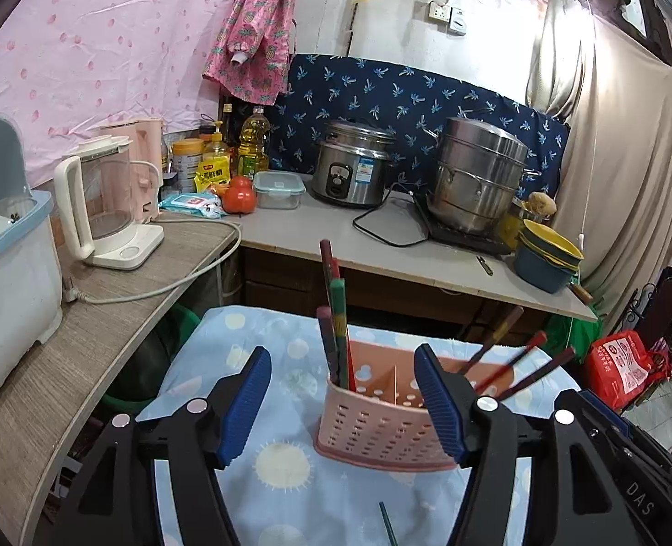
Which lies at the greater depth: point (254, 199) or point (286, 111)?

Point (286, 111).

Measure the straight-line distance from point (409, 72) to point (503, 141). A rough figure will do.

494 mm.

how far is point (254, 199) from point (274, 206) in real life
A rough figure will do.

72 mm.

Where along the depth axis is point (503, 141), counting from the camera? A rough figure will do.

597 mm.

